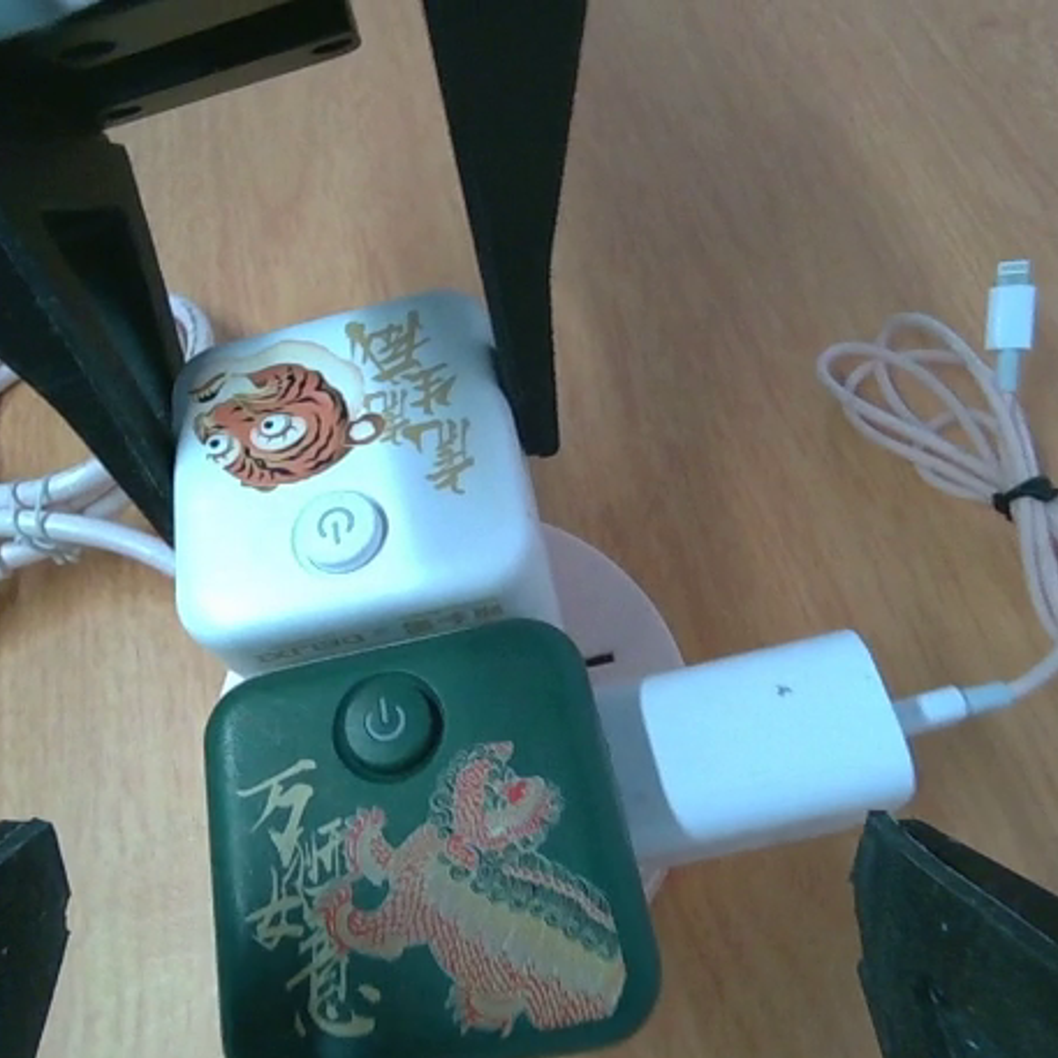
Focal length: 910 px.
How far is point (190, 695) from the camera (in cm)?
23.0
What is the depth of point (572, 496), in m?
0.236
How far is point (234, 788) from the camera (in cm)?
12.5
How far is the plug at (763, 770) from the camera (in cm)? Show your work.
Actual size ≈ 2.7 cm
Edge pixels: (738, 656), (780, 841)
Size in pixels = √((780 - 738)² + (841 - 656)²) = 190 px
Depth = focal length × actual size / size in pixels = 910 × 2.7 / 190 = 12.9 cm
